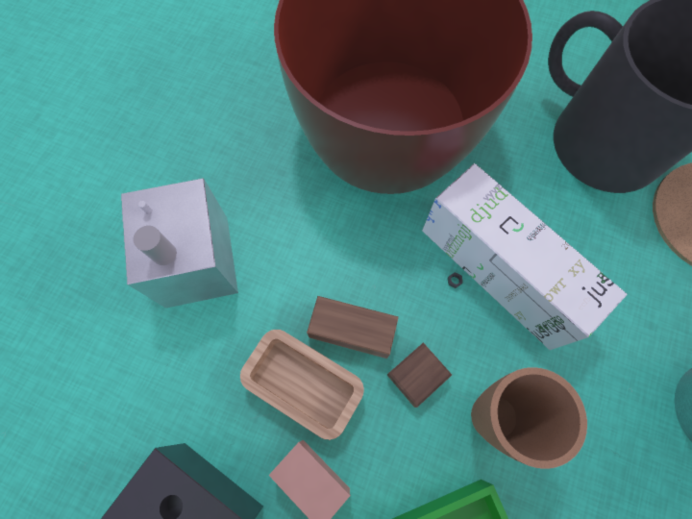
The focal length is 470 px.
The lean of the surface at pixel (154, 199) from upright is 90 degrees.
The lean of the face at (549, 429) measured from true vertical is 7 degrees.
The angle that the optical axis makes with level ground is 71 degrees.
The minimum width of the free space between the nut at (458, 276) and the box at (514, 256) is 0.6 cm.
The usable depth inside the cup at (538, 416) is 7.0 cm.
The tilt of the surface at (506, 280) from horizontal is 90 degrees.
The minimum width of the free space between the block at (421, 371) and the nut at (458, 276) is 4.9 cm.
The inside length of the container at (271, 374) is 6.3 cm.
